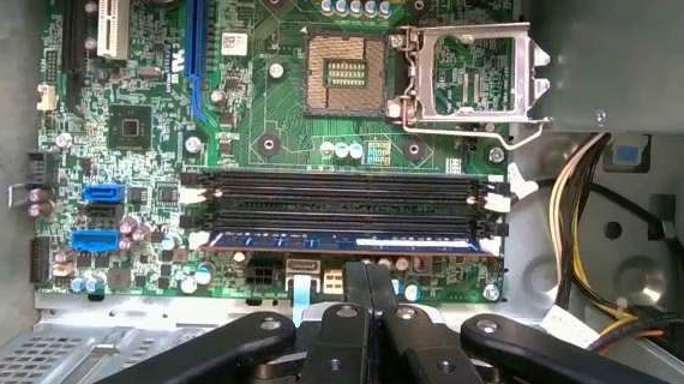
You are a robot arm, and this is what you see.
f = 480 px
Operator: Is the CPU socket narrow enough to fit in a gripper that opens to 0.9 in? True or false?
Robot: False.
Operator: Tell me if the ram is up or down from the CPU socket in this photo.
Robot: Down.
